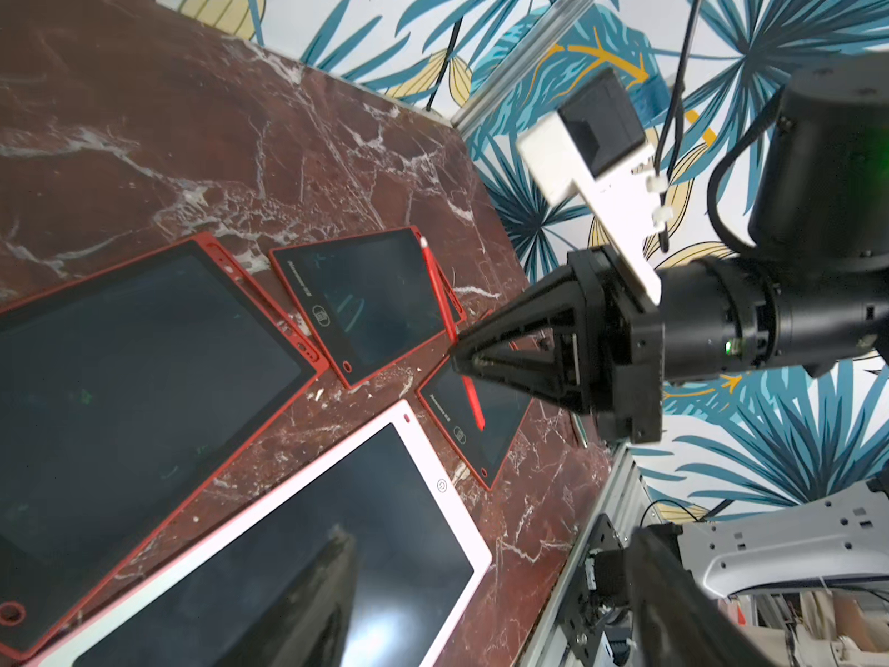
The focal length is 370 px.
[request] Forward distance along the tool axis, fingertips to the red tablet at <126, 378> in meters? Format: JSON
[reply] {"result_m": 0.138}
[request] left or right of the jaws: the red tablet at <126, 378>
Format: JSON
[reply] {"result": "left"}
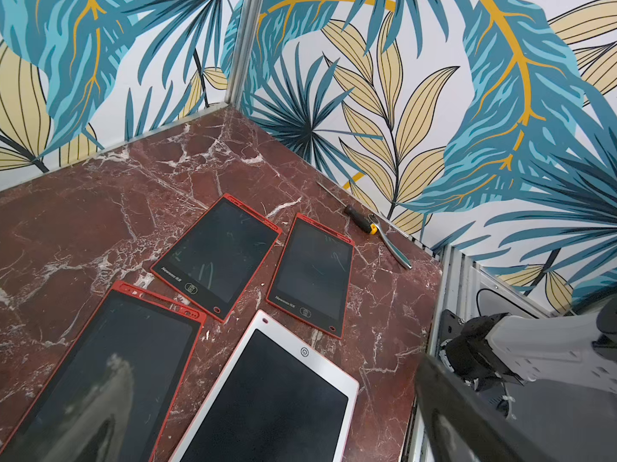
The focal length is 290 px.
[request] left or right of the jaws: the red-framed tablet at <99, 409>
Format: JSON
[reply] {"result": "left"}
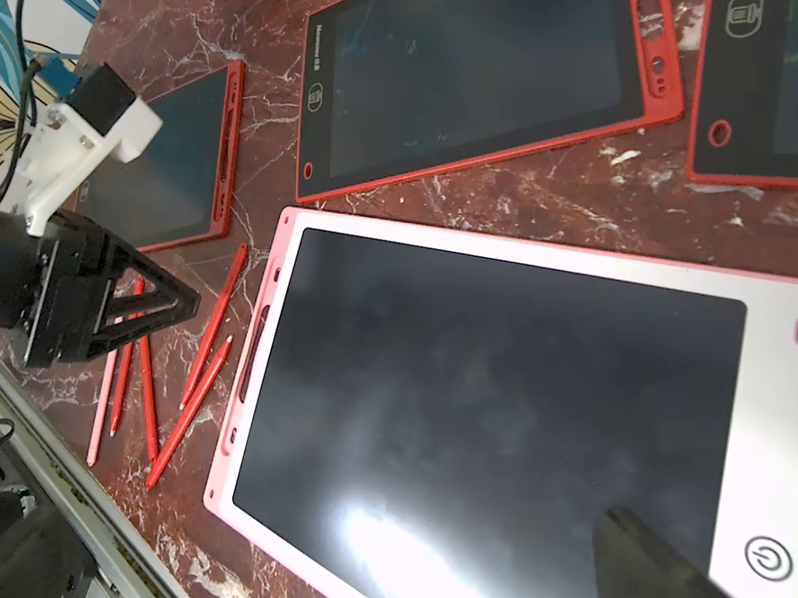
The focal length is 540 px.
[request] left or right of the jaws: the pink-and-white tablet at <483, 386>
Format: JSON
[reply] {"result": "right"}
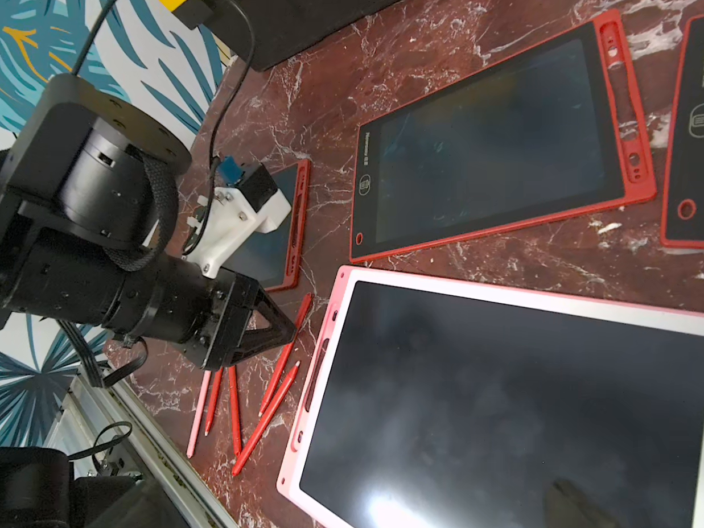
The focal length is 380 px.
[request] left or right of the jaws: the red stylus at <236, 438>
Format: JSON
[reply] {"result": "left"}
